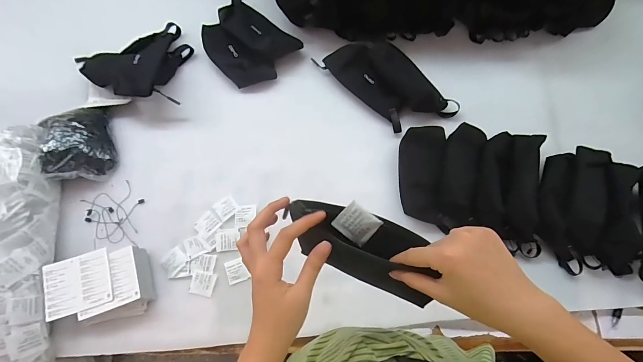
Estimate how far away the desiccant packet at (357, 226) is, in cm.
34.4
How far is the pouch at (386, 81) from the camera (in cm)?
64.2
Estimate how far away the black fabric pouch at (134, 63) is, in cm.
65.5
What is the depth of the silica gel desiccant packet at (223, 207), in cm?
58.9
